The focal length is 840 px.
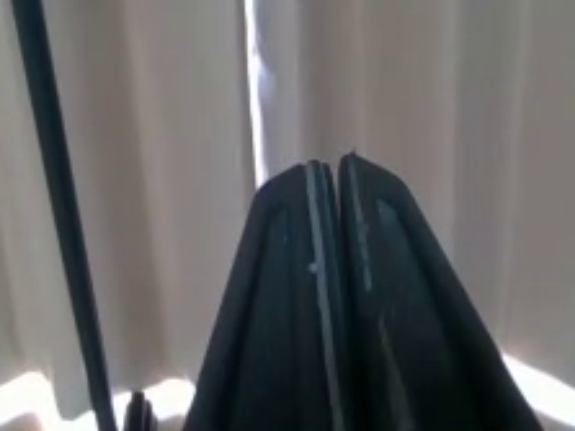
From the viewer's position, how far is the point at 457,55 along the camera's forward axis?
2.804 feet

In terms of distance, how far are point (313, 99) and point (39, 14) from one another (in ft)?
1.038

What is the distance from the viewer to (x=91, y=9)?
0.871 meters

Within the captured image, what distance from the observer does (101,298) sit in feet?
3.385

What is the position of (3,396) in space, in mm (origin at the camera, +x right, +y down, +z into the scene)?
(-390, 250, 1150)

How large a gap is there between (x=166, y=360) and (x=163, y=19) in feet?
1.542

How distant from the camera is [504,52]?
2.890 ft

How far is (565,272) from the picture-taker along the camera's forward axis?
1027mm

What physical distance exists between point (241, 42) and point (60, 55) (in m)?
0.191

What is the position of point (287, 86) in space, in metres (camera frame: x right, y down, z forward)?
(0.001, -0.132, 0.869)

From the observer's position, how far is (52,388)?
1.101 meters

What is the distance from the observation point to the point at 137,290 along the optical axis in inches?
41.61

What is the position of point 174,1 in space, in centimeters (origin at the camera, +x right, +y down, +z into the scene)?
(-11.4, -21.7, 85.5)

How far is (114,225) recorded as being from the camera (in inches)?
39.29

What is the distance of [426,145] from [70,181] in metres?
0.389

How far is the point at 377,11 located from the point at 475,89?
133 mm

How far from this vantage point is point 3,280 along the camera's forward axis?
1080 millimetres

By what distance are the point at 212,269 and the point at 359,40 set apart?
32.9 cm
